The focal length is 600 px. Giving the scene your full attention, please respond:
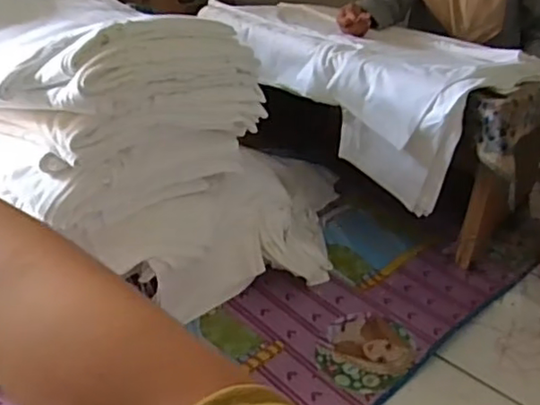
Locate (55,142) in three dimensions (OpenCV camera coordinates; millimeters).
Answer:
(-266, -79, 826)

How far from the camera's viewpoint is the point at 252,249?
108.4cm

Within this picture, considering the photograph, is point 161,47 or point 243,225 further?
point 243,225

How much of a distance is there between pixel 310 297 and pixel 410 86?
41.7 cm

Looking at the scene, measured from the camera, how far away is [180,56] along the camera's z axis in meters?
0.906

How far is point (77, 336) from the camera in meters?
0.251

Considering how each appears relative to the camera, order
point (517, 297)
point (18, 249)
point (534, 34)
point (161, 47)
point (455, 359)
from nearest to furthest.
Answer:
point (18, 249), point (161, 47), point (455, 359), point (517, 297), point (534, 34)

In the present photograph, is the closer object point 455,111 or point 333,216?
point 455,111

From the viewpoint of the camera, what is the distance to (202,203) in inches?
40.19

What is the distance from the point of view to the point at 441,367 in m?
0.962

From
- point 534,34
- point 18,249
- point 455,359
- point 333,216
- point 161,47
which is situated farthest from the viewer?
point 534,34

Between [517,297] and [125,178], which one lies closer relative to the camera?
[125,178]

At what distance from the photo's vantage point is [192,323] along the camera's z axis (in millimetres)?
1060

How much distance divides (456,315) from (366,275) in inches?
7.29

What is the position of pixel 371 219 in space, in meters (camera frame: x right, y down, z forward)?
(0.222, 0.039, 1.299)

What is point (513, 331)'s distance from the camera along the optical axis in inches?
39.89

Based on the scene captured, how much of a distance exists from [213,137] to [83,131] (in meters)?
0.221

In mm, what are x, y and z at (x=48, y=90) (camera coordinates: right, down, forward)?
(-275, -144, 821)

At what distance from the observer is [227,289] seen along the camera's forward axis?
1090mm

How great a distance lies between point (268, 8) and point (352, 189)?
0.479m

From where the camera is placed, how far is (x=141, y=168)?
90.7cm

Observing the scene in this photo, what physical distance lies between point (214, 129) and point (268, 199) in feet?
0.678

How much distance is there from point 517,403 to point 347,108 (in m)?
0.578
